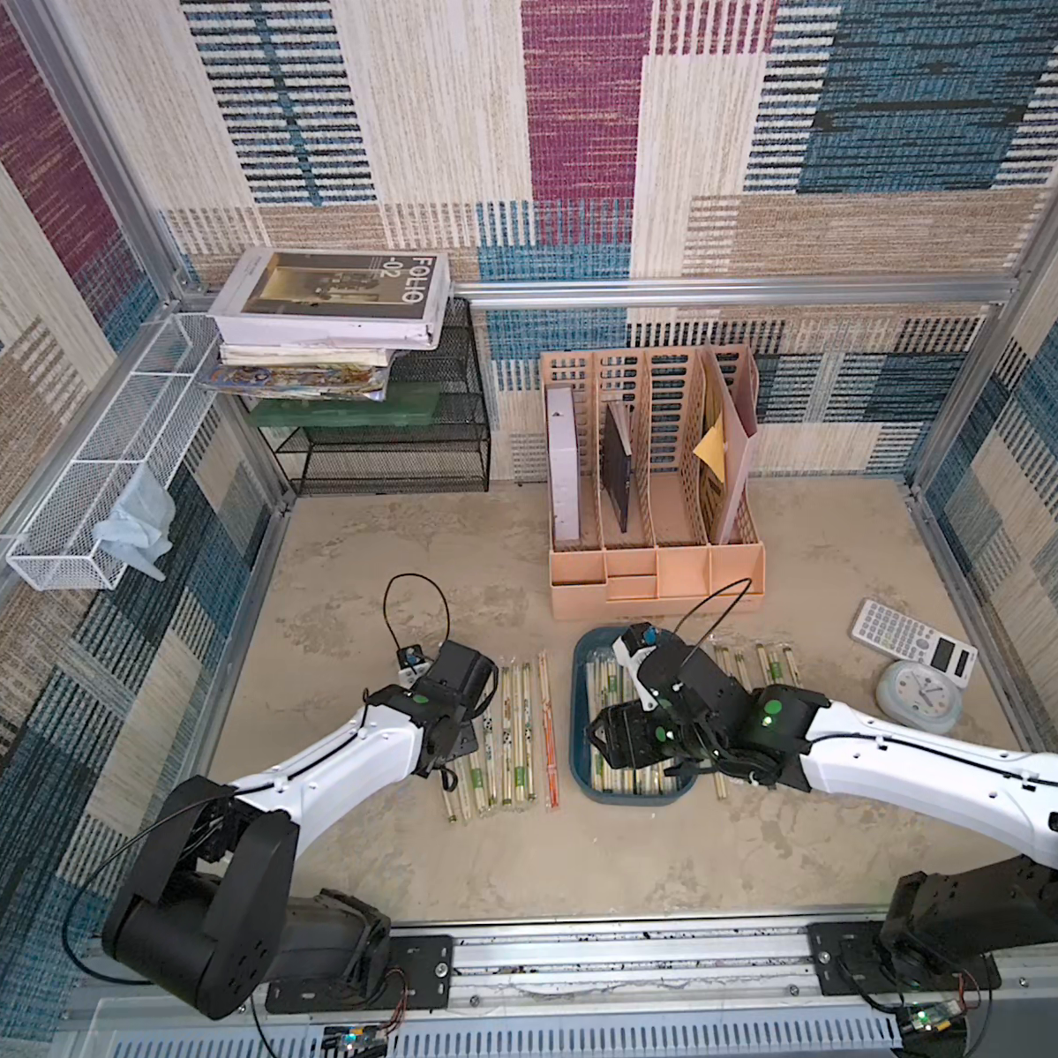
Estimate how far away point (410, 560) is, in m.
1.15
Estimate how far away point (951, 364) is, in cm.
109.8
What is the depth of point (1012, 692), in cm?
101.9
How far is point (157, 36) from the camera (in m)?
0.73
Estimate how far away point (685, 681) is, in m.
0.59
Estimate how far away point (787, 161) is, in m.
0.84
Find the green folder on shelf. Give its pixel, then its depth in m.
(395, 410), 0.964 m
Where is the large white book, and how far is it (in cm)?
(348, 298), 85.0 cm
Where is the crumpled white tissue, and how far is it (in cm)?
(135, 532), 67.3 cm
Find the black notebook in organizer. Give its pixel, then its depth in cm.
(614, 449), 103.9 cm
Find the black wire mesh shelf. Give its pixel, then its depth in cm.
(452, 455), 122.1 cm
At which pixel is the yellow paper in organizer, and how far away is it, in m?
(710, 449), 0.906 m
